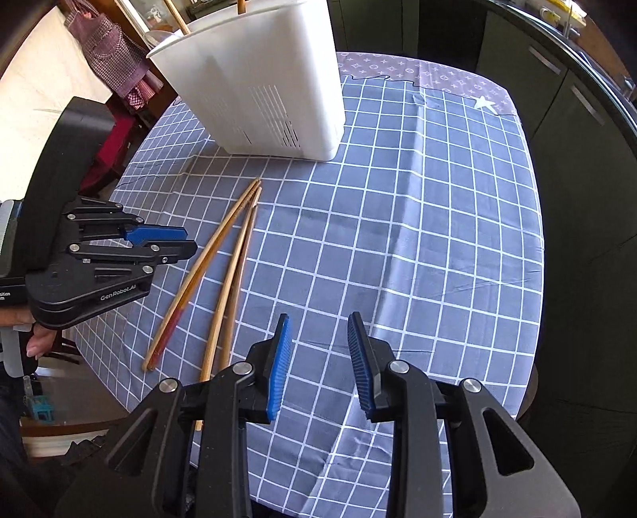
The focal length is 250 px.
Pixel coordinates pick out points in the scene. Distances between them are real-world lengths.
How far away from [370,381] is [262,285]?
0.144 m

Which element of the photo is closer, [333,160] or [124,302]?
[124,302]

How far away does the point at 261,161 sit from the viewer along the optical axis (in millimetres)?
241

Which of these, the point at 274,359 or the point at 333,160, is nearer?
the point at 274,359

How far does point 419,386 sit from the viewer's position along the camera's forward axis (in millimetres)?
67

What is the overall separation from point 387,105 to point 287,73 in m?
0.160

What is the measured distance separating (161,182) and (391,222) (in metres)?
0.294

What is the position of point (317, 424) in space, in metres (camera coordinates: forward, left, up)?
(0.161, -0.001, -0.126)

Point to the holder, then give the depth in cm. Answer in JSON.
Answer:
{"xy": [263, 92], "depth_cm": 14.7}

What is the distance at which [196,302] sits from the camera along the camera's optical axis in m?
0.210

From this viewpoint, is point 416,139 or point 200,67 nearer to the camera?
point 200,67

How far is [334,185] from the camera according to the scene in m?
0.214

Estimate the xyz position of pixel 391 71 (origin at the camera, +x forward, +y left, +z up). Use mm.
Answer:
(256, -107, 270)

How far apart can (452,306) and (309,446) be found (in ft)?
0.519

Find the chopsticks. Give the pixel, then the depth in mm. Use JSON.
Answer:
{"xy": [239, 249], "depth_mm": 211}

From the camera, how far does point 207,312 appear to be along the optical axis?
0.205 metres

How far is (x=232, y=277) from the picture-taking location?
0.675 feet

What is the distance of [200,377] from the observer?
0.613 ft

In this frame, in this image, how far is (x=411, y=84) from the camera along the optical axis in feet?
0.786
